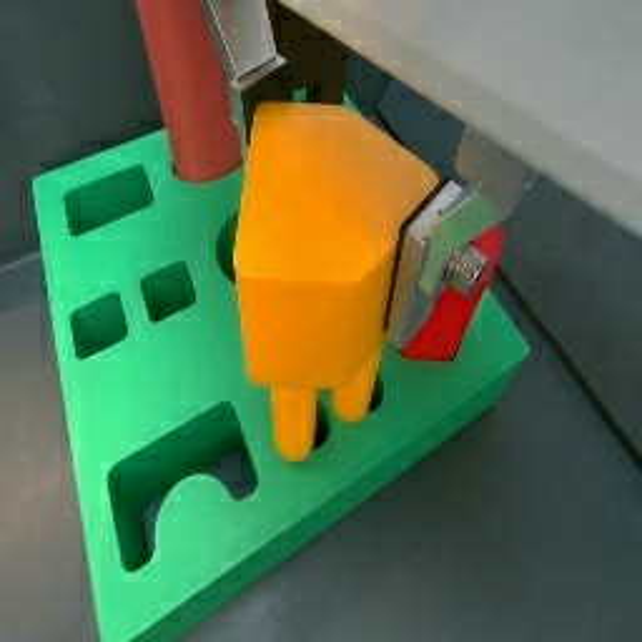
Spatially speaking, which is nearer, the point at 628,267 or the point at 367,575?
the point at 367,575

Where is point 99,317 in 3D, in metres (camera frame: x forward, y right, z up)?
(0.226, -0.125, 0.002)

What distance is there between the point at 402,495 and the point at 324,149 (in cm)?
16.1

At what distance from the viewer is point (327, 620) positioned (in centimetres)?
20.0

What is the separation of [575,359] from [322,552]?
19.4cm

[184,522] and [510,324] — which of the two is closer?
[184,522]

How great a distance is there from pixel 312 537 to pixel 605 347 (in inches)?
8.21

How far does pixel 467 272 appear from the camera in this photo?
11.3cm

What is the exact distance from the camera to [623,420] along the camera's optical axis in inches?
9.56

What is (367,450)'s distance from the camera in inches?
7.39

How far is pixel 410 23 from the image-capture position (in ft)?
0.24

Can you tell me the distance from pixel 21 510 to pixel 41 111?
0.19 meters

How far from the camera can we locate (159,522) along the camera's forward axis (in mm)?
170

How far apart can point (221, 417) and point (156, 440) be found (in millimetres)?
33

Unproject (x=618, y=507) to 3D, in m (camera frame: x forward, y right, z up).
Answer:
(0.230, 0.180, -0.083)

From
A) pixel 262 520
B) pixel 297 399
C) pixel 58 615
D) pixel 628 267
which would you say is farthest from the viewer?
pixel 628 267

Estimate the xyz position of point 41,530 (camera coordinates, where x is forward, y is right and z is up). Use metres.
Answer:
(0.213, -0.149, -0.086)

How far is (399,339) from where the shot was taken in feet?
0.45

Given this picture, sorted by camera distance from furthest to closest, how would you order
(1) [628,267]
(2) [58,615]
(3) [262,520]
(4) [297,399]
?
1. (1) [628,267]
2. (2) [58,615]
3. (3) [262,520]
4. (4) [297,399]

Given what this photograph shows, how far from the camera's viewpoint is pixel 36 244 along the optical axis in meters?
0.29

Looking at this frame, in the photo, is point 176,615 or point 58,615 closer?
point 176,615

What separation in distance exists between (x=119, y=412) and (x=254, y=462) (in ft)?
0.23

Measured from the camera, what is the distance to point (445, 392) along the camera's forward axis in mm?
203
